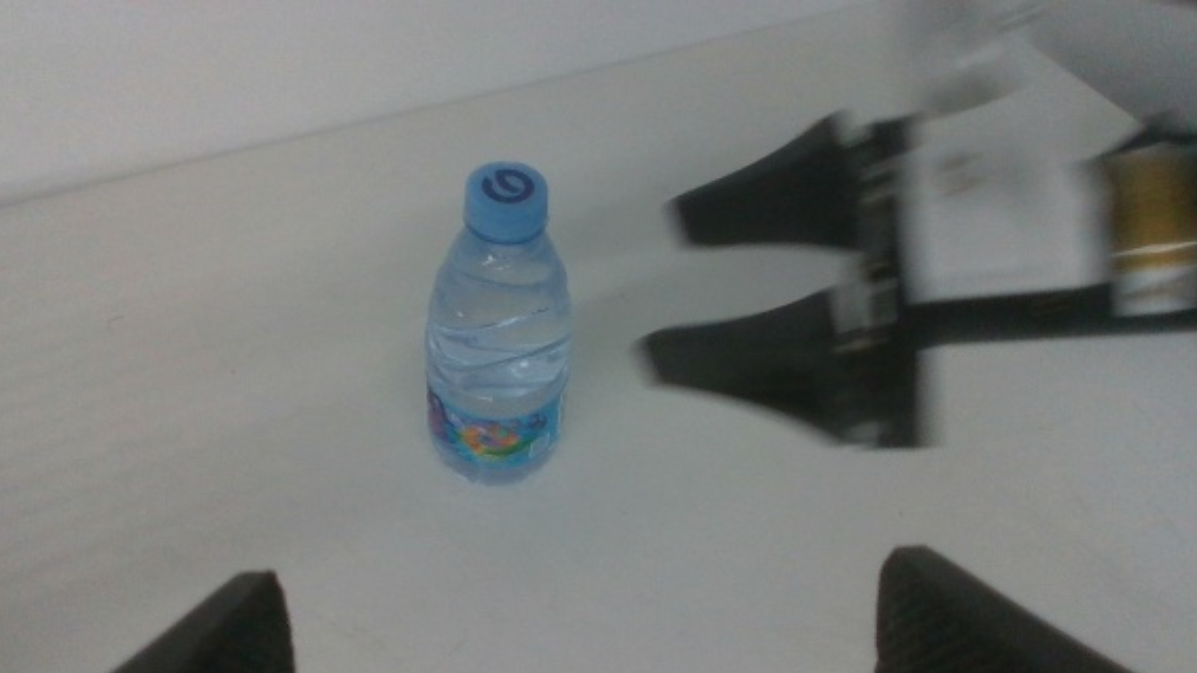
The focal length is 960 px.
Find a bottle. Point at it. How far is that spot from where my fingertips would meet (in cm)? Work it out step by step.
Where the fingertips would meet: pixel (593, 632), depth ≈ 11.9 cm
Bottle: pixel (499, 321), depth ≈ 37.5 cm
Ahead = object depth − fingertip depth = 37.5 − 11.9 = 25.6 cm
Right of the fingertips ≈ -2.8 cm
Down from the fingertips ≈ -5.5 cm
Distance = √(ahead² + right² + down²) = √(25.6² + (-2.8)² + (-5.5)²) = 26.3 cm
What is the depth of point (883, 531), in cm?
47.3
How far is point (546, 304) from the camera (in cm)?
38.2
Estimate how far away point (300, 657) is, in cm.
40.8
